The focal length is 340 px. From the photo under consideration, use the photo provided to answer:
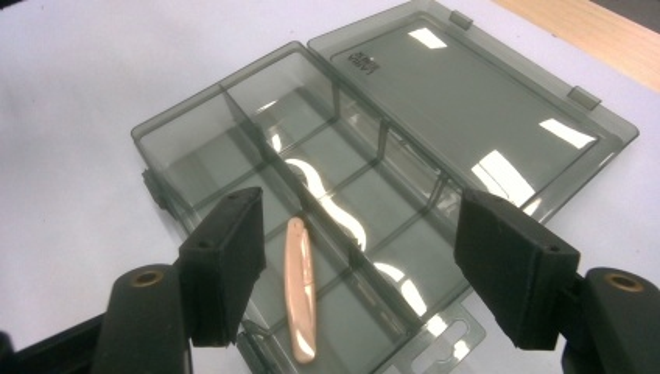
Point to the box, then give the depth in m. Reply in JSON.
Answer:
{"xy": [193, 147], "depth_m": 0.252}

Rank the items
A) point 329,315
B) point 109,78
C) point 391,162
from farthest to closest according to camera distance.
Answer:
point 109,78
point 391,162
point 329,315

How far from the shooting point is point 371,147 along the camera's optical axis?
0.789 ft

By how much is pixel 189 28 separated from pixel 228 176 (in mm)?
176

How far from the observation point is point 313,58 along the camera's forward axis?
0.24 m

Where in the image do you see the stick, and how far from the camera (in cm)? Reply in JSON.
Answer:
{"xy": [301, 299], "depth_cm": 18.6}

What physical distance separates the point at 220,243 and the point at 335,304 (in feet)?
0.46

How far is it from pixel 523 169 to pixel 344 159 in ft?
0.40

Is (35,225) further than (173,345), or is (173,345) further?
(35,225)

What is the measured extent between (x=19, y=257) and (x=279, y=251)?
17.3cm

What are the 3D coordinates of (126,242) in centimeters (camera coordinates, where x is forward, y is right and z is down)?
(22.2, -13.3, 3.6)

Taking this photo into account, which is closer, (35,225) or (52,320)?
(52,320)

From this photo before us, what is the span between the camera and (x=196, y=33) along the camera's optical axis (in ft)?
1.04

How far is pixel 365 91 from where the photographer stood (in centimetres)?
26.9

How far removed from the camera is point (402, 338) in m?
0.18

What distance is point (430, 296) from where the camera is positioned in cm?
19.2

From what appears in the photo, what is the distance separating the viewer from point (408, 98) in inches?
10.33

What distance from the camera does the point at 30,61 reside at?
31.0 centimetres

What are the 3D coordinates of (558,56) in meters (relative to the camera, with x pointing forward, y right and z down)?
(0.273, 0.186, -0.106)
